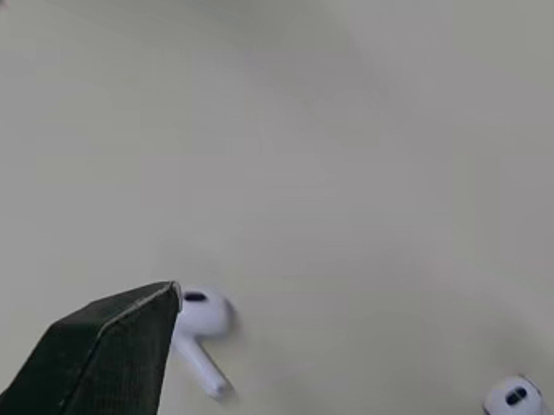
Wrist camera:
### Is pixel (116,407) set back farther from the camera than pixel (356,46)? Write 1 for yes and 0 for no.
0

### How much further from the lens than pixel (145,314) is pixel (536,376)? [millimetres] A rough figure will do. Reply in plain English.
Measured from the camera, pixel (536,376) sits behind pixel (145,314) by 85 millimeters.

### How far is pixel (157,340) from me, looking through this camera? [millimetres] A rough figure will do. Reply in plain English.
In this image, the depth of pixel (157,340) is roughly 96 millimeters.

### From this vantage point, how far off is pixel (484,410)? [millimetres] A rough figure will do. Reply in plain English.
The depth of pixel (484,410) is 175 millimeters.

